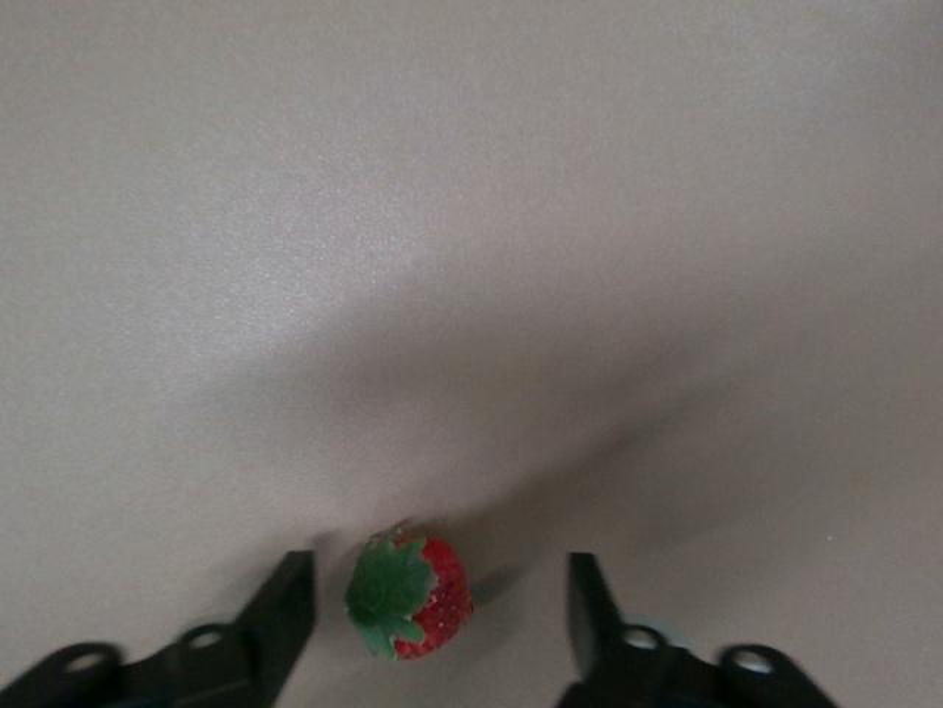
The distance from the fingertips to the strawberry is 2 centimeters.
